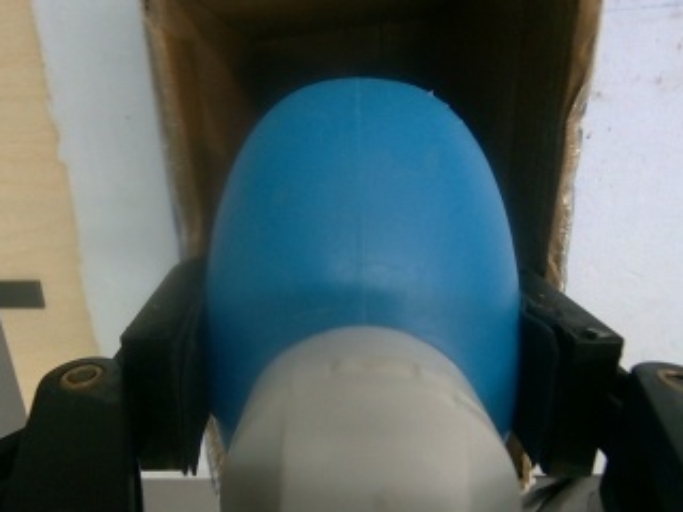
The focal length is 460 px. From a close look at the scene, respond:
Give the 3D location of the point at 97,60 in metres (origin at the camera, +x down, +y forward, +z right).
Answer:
(-0.115, 0.259, -0.143)

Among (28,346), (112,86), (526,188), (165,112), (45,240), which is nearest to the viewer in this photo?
(165,112)

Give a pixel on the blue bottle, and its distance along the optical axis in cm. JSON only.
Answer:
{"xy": [363, 244], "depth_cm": 7.3}

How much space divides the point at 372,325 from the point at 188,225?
0.224ft

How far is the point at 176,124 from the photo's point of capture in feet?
0.363

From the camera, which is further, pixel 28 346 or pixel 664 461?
pixel 28 346

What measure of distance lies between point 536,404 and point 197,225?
3.47 inches

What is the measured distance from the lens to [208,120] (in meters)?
0.135

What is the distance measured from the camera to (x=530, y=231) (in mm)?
125

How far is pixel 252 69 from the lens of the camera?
220 millimetres

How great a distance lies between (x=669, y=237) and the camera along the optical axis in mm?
294

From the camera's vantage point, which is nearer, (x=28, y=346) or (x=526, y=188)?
(x=526, y=188)

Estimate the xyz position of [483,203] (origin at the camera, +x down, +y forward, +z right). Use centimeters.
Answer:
(-0.9, 8.3, 2.4)

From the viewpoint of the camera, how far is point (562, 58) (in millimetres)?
111

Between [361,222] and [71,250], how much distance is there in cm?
29.5

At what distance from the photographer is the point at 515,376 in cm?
8.5

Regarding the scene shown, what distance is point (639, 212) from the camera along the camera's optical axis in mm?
289

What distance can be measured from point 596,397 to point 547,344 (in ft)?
0.035
